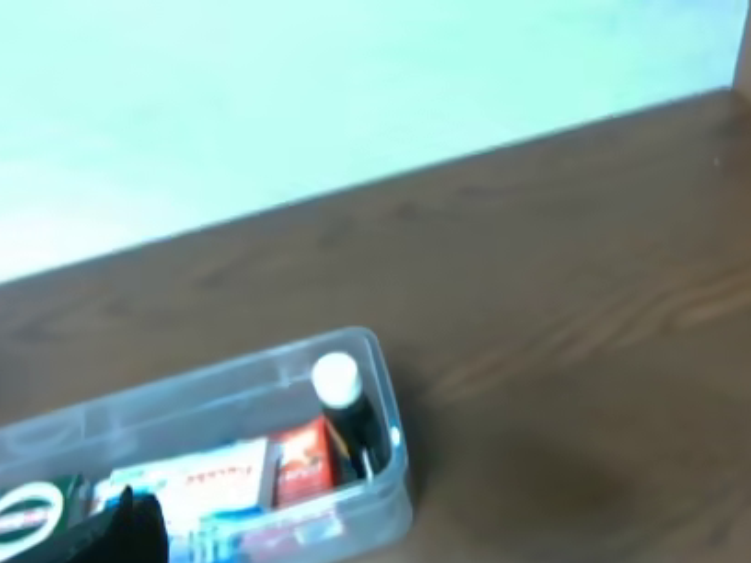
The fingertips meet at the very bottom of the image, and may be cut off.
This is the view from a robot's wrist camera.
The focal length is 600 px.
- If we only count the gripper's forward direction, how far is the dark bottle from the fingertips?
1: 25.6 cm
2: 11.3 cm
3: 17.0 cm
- 1
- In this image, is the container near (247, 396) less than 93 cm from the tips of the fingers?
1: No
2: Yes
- 2
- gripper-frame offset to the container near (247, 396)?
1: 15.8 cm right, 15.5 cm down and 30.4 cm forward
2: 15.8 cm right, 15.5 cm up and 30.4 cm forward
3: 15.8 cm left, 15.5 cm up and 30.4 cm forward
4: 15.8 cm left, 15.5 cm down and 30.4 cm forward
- 4
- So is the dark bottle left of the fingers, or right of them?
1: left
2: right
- 1
